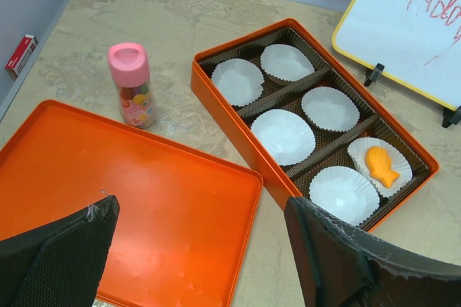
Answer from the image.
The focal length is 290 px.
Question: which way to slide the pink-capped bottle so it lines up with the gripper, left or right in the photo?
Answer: right

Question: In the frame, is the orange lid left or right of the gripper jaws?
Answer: left

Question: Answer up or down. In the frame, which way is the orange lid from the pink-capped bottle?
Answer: down

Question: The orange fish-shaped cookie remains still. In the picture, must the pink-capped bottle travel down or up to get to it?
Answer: down

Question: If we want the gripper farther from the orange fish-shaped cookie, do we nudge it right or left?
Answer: left

